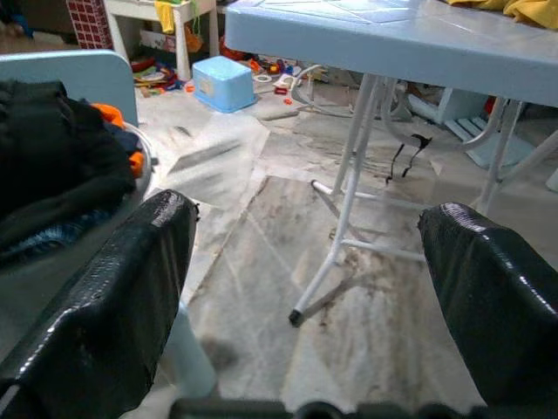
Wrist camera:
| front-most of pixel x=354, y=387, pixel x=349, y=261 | pixel x=354, y=387 |
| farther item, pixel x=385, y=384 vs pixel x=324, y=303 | pixel x=324, y=303 |
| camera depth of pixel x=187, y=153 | 58.3 in |
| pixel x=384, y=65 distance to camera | 15.2 in |
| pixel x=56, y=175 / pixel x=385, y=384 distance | 31.9 in |
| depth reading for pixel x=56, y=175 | 13.7 in |
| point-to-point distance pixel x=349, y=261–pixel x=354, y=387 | 14.7 in |
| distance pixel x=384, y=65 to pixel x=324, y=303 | 28.8 in |
